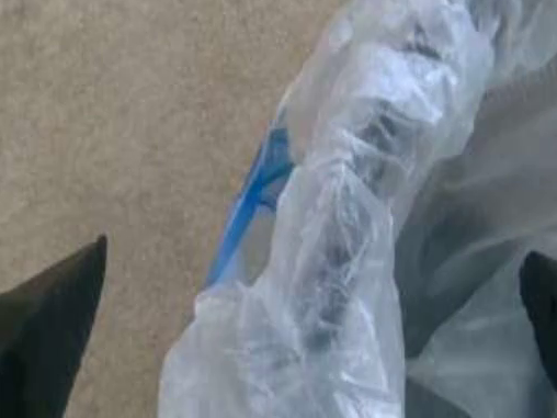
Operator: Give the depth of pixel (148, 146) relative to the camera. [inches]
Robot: Somewhere near 15.5 in.
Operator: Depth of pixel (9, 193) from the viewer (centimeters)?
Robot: Close to 37.8 cm.
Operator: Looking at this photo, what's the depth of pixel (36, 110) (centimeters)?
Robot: That's 38.9 cm.
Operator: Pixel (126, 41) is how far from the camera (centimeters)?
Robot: Approximately 40.3 cm.
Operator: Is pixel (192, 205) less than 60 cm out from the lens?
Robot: yes
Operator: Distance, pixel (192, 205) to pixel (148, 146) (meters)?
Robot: Estimated: 0.046 m.
